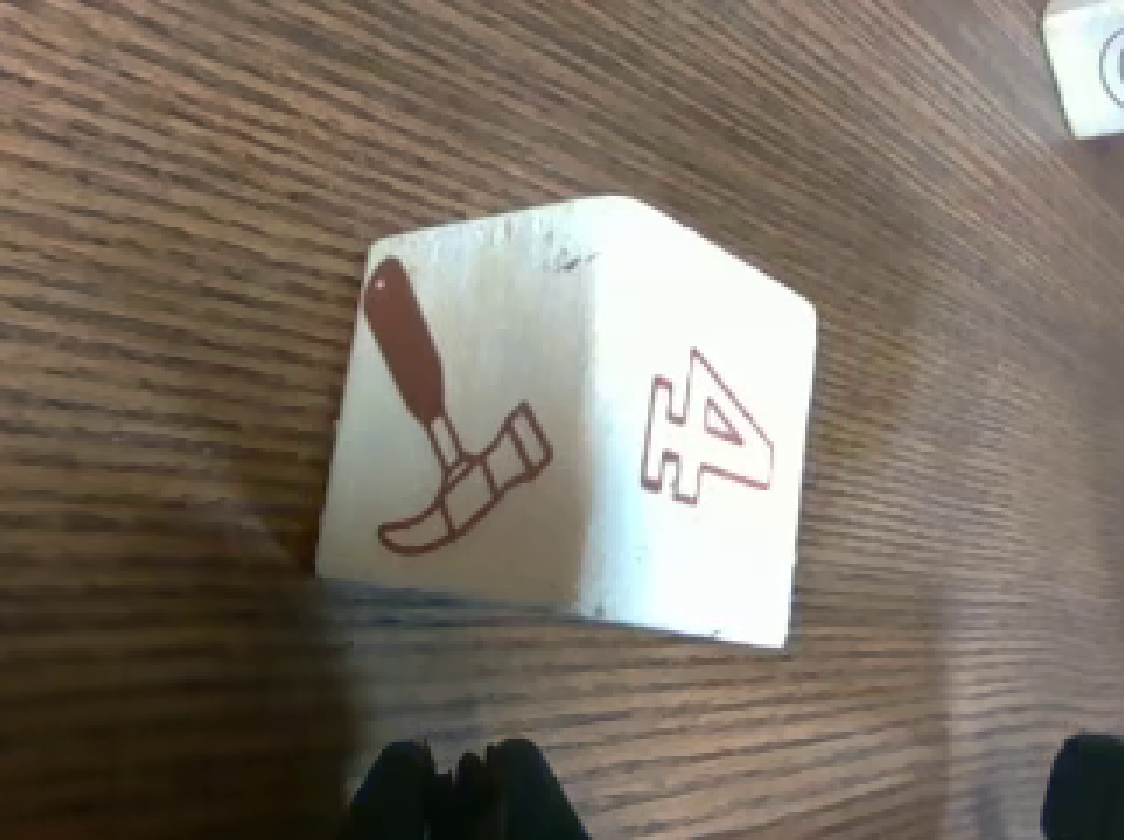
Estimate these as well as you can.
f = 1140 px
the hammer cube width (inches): 1.5
